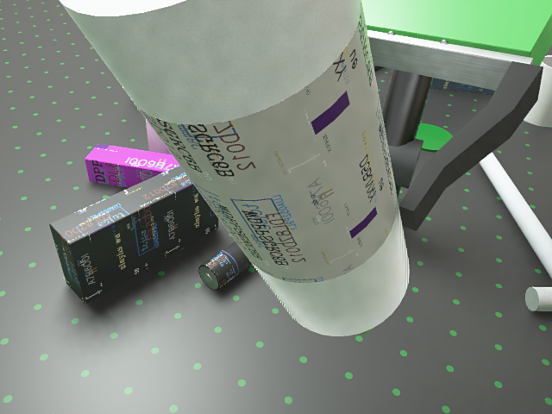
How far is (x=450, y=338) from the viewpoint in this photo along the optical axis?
0.522 metres

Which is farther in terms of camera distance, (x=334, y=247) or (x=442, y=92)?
(x=442, y=92)

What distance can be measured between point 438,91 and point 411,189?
0.830m

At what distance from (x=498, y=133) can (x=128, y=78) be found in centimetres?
19.2

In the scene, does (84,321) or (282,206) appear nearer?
(282,206)

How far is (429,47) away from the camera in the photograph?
28.9 centimetres

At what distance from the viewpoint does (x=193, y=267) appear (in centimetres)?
57.6

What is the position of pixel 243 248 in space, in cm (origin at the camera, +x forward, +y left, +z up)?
(23.9, 1.6, -2.0)

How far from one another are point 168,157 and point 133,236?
18.5cm

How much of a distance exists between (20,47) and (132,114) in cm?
38.2

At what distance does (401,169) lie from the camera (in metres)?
0.565

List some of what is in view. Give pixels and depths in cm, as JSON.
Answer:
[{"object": "battery", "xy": [223, 266], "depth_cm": 53.9}, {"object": "bottle", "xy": [272, 139], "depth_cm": 15.8}]

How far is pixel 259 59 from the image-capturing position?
5.28 inches

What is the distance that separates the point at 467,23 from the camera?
286 millimetres

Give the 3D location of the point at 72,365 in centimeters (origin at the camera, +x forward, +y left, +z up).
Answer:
(46.8, 19.3, -15.0)

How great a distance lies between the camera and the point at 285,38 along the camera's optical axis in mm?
133

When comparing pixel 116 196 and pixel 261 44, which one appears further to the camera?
pixel 116 196

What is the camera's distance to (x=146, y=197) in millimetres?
533
